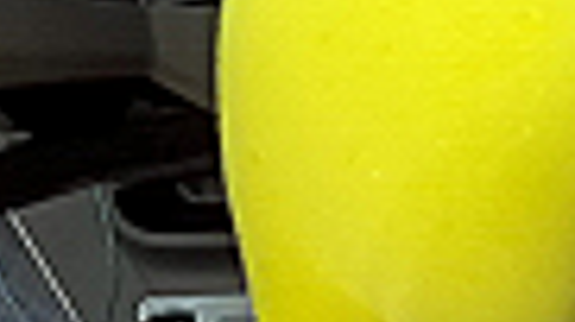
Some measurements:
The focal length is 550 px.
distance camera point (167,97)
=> 269 mm.
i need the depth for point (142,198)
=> 474 mm, roughly.
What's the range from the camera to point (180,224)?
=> It's about 447 mm away.
